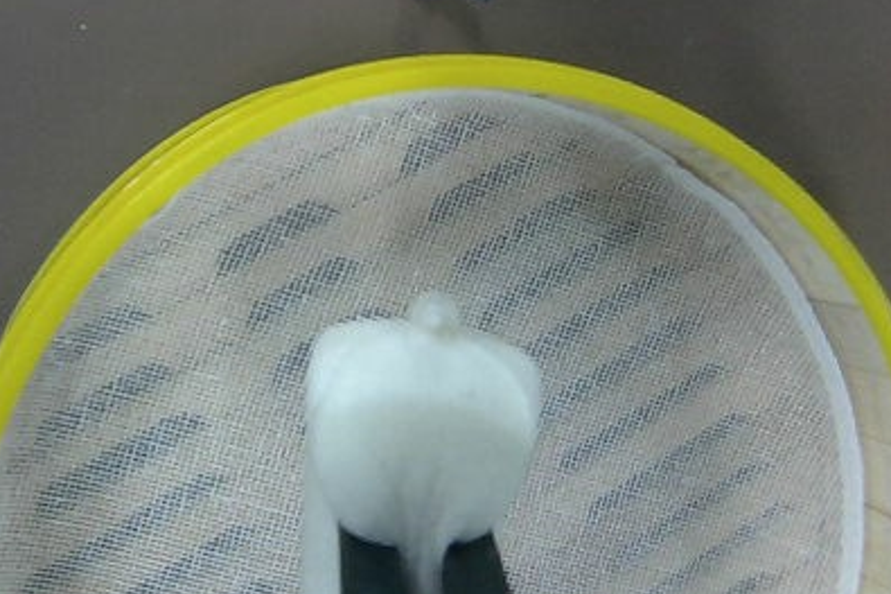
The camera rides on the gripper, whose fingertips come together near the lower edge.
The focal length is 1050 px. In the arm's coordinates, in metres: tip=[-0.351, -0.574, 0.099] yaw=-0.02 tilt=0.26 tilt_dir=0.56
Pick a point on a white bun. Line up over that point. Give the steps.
White bun: pixel (416, 418)
Going straight down, the gripper lands at: (306, 450)
Gap right in the image ≈ 0.002 m
Gap up in the image ≈ 0.023 m
Image right, in the arm's axes = (cos(yaw), sin(yaw)) = (cos(-0.02), sin(-0.02)) = (1.000, -0.020)
Image up, in the arm's axes = (-sin(yaw), cos(yaw)) = (0.020, 1.000)
Move = gap right · image right + gap up · image up = 0.002 · (1.000, -0.020) + 0.023 · (0.020, 1.000) = (0.002, 0.023) m
New position = tip + move = (-0.351, -0.574) + (0.002, 0.023) = (-0.349, -0.551) m
Length of the move = √(0.002² + 0.023²) = 0.023 m
Lined up before moving (within 0.02 m)? 0.023 ≥ 0.02, so no
